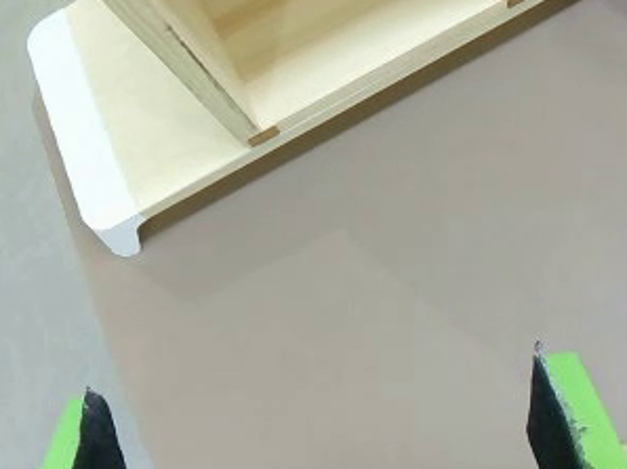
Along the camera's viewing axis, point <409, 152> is 52 cm out.
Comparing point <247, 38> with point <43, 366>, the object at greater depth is point <43, 366>.
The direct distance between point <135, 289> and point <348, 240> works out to 16 cm.
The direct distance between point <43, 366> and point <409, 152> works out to 112 cm.
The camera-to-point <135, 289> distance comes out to 55 cm.
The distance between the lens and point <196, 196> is 55 cm.
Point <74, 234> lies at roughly 57 cm from the camera.
